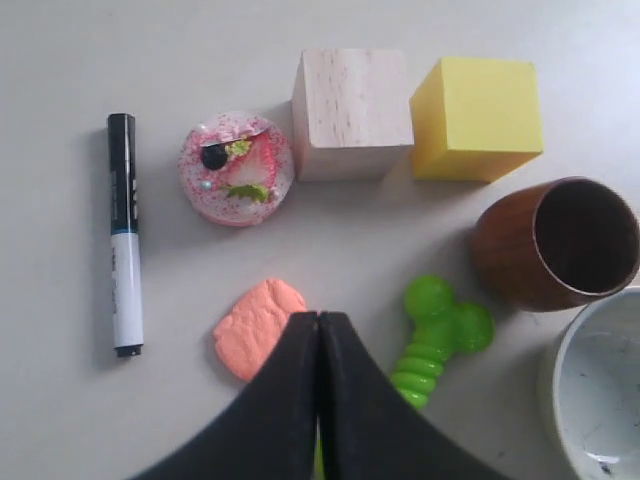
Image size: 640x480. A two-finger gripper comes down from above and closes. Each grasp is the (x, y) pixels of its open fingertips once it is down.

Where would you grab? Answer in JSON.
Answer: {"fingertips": [[399, 410], [457, 281]]}

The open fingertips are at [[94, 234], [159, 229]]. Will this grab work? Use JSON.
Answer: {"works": true}

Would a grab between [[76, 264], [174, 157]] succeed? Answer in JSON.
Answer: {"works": false, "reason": "blocked"}

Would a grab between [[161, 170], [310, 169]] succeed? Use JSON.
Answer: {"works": false, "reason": "blocked"}

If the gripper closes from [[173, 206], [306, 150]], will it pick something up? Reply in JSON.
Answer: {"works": false, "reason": "blocked"}

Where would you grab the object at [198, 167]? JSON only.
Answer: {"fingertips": [[176, 141], [298, 198]]}

